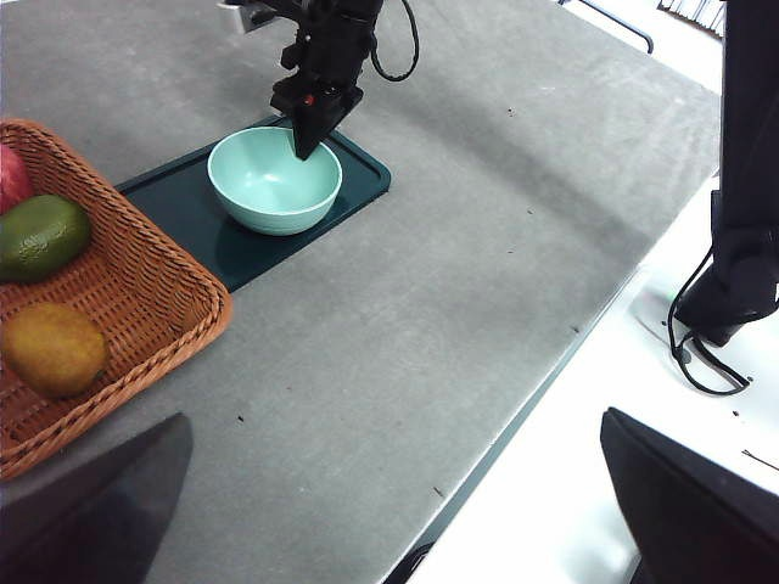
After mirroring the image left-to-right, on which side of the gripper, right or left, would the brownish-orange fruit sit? Right.
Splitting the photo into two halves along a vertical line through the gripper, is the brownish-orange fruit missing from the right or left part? Right.
